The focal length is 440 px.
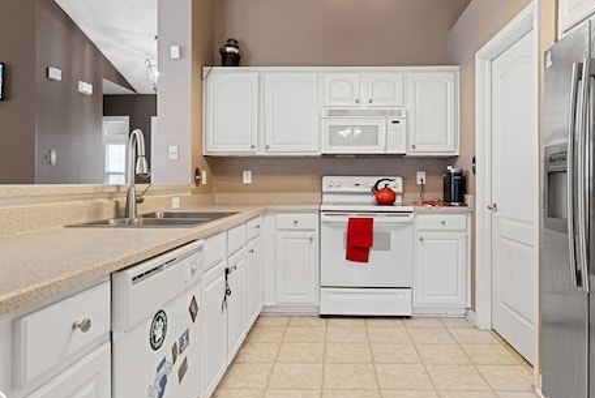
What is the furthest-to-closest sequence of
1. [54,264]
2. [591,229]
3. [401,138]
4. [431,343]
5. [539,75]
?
1. [401,138]
2. [431,343]
3. [539,75]
4. [591,229]
5. [54,264]

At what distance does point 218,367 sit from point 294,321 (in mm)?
1279

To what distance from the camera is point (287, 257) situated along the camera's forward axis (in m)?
3.54

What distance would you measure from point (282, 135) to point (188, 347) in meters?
2.35

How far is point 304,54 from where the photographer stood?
4081 mm

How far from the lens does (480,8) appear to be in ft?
10.0

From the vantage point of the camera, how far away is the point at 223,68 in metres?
3.78

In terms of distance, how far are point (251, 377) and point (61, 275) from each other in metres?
1.71

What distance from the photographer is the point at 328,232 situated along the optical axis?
3.48 metres

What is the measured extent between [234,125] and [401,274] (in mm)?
1862

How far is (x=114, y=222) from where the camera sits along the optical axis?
226cm

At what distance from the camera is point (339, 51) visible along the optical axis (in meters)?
4.05

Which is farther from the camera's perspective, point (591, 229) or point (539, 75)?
point (539, 75)

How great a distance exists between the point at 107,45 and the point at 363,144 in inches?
179

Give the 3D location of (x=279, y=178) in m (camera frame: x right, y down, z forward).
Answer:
(-0.16, -0.20, 4.14)

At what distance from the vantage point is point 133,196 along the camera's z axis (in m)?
2.35

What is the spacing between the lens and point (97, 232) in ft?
5.73

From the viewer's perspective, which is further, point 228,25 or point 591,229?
point 228,25

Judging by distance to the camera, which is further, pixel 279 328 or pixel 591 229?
pixel 279 328

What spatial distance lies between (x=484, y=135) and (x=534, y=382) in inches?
65.3

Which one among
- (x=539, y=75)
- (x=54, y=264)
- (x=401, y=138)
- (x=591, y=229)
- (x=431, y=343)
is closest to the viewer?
(x=54, y=264)

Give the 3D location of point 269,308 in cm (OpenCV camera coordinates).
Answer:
(-22, 87, 363)

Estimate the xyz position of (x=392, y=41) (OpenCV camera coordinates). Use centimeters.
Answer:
(89, -149, 401)
